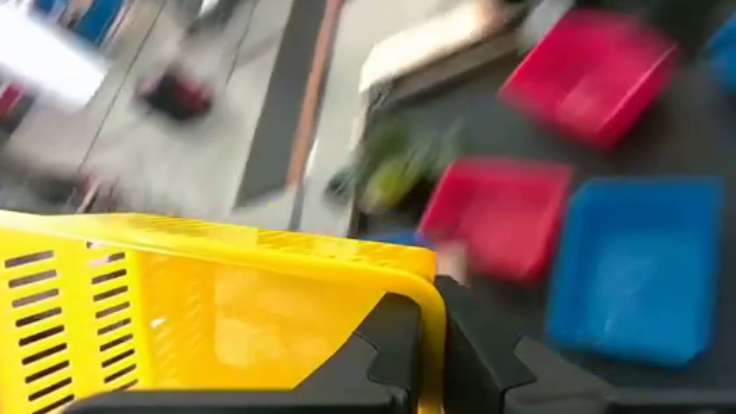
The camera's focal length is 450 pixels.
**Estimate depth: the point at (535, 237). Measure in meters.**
0.513 m

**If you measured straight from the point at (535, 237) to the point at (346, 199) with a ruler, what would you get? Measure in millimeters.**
310 mm

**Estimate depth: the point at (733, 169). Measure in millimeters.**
423 mm

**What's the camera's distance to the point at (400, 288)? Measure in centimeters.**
9.0 cm

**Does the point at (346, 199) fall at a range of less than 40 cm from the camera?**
nope

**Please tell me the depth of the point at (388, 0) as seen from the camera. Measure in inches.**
101.2 in

